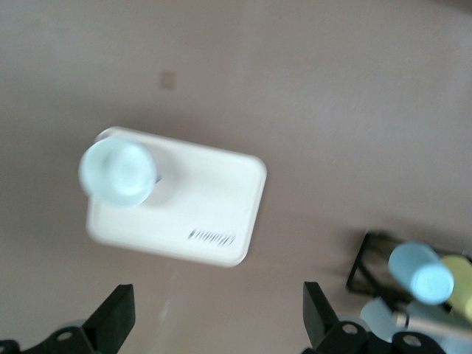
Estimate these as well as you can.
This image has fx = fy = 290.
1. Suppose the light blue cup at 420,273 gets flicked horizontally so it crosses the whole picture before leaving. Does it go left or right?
left
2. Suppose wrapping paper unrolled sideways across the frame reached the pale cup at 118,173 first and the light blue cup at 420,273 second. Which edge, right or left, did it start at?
left
